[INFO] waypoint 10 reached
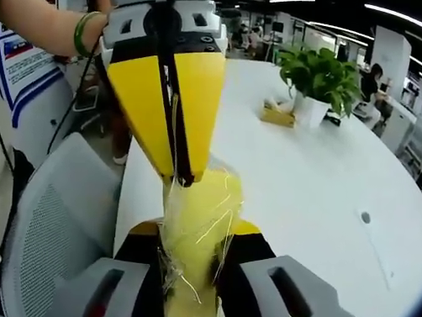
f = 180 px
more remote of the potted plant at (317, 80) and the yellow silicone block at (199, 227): The potted plant.
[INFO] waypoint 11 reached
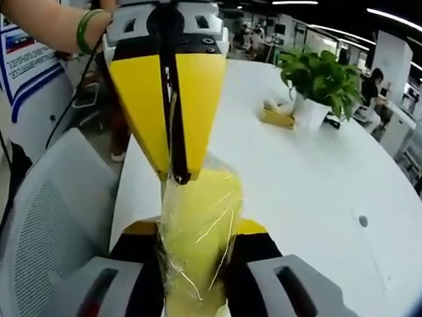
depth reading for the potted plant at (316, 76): 47.0cm.
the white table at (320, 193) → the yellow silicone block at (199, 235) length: 44.8cm.
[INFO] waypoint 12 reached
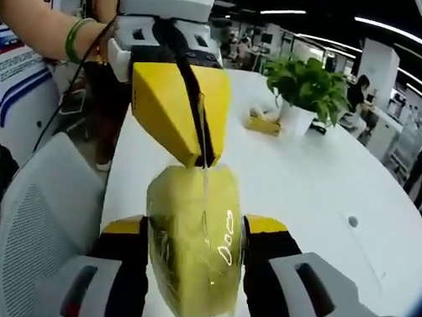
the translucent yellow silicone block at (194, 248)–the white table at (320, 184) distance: 52.3cm.
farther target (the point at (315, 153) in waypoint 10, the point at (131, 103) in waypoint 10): The point at (315, 153) in waypoint 10.
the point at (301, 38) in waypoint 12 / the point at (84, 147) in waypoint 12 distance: 636.1cm.
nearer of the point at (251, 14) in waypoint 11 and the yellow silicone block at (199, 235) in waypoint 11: The yellow silicone block at (199, 235) in waypoint 11.
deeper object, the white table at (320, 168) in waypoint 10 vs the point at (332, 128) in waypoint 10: The point at (332, 128) in waypoint 10.
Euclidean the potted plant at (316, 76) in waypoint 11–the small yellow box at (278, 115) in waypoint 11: 20.5cm.
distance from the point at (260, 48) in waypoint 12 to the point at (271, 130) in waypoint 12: 527.7cm.
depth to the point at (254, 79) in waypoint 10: 106.8cm.
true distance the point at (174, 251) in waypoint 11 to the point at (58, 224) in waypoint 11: 26.6cm.
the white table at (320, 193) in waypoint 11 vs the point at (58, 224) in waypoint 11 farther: The white table at (320, 193) in waypoint 11.
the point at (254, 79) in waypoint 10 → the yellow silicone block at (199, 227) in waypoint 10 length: 116.7cm.
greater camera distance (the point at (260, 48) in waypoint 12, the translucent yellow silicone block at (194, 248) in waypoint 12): The point at (260, 48) in waypoint 12.
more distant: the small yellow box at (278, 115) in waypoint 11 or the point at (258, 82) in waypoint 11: The point at (258, 82) in waypoint 11.
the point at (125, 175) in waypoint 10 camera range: 39.7cm.
